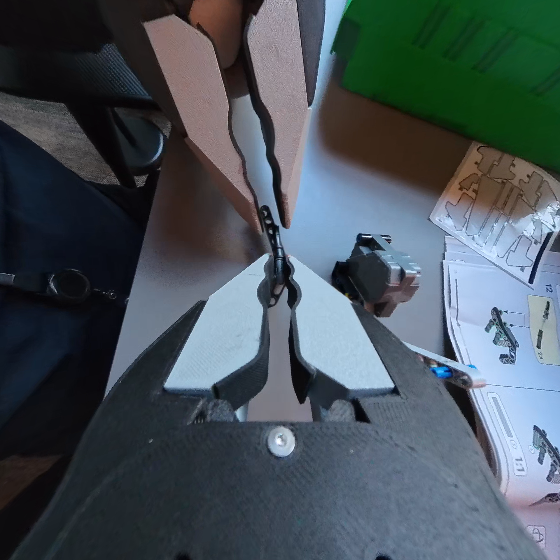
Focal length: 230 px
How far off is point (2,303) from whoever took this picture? 16.4 centimeters.
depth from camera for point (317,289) 10.4 centimeters.
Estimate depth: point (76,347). 20.3 centimeters.
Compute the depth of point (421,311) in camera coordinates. 19.1 centimeters.
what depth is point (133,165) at 90.7 centimeters.
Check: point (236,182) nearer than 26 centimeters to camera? Yes.
